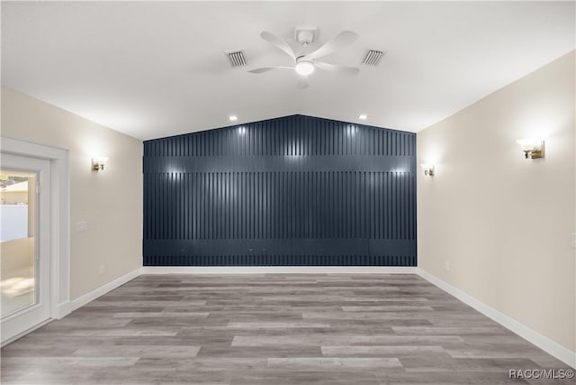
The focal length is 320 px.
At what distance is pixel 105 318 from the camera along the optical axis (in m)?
3.92

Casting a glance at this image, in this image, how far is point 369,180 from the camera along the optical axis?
623 centimetres

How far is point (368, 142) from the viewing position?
625cm

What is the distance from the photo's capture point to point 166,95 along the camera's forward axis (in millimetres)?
4129

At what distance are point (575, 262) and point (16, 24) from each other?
484cm

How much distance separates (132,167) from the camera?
5.91m

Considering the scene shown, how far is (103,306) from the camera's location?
4367 mm

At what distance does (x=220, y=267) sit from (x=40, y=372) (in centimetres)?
358

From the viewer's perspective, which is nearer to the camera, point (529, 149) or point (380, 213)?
point (529, 149)

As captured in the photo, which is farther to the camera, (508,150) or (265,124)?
(265,124)

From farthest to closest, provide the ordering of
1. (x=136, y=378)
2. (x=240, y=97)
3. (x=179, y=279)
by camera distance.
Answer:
(x=179, y=279) → (x=240, y=97) → (x=136, y=378)

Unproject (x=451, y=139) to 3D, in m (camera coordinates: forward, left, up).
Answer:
(4.92, -2.52, 0.82)

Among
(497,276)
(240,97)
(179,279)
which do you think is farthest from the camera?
(179,279)

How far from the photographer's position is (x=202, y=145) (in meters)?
6.30

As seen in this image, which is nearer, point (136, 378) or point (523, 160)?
point (136, 378)

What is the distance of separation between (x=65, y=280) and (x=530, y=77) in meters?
5.87

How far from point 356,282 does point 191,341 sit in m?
3.12

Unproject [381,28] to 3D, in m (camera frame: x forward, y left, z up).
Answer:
(2.80, -0.82, 1.44)

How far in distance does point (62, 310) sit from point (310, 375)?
328cm

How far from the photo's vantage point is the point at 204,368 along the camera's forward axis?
2.79m

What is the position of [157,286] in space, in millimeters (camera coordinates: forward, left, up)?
(5359, 2199, -1572)

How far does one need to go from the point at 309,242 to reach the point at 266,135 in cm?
226

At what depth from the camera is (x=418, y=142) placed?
20.2 ft
